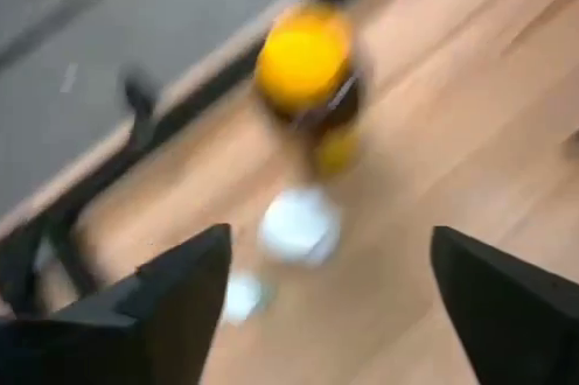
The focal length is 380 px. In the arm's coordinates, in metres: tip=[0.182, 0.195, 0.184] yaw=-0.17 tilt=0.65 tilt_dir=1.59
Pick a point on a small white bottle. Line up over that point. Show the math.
Small white bottle: pixel (299, 224)
Spot straight below the gripper: (354, 273)
Error right in the image ≈ -0.031 m
Error up in the image ≈ 0.026 m
Image right, in the arm's axes = (cos(yaw), sin(yaw)) = (cos(-0.17), sin(-0.17)) = (0.986, -0.169)
Image up, in the arm's axes = (-sin(yaw), cos(yaw)) = (0.169, 0.986)
Move = error right × image right + error up × image up = -0.031 × (0.986, -0.169) + 0.026 × (0.169, 0.986) = (-0.026, 0.031) m
Target = tip + move = (0.182, 0.195) + (-0.026, 0.031) = (0.156, 0.226) m
Distance to move = √((-0.026)² + 0.031²) = 0.040 m
Lined up already (within 0.02 m)? 0.040 ≥ 0.02, so no
